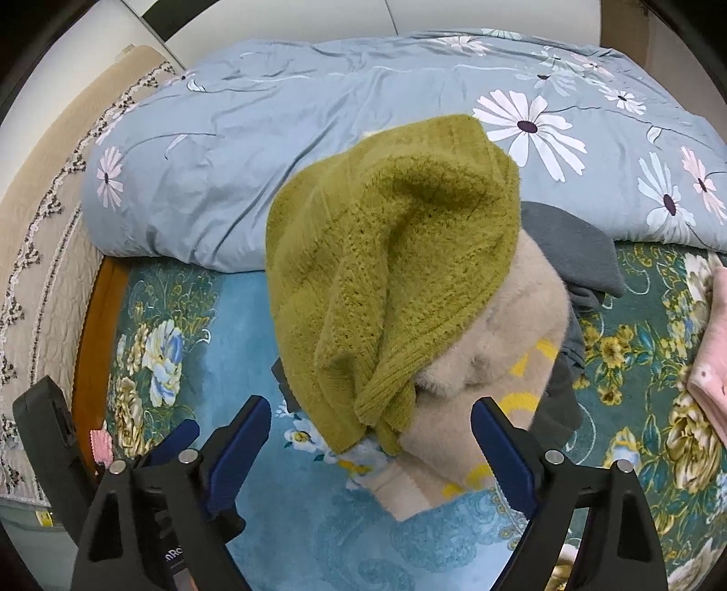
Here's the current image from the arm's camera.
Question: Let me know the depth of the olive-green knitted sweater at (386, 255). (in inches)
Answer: 8.2 inches.

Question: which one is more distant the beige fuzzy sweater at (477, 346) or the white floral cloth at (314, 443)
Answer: The white floral cloth.

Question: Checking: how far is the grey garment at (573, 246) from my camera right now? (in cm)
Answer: 25.0 centimetres.

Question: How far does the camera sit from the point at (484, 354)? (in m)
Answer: 0.208 metres.

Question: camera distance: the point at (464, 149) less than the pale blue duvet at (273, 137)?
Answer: Yes.

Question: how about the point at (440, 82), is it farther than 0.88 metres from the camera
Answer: No.

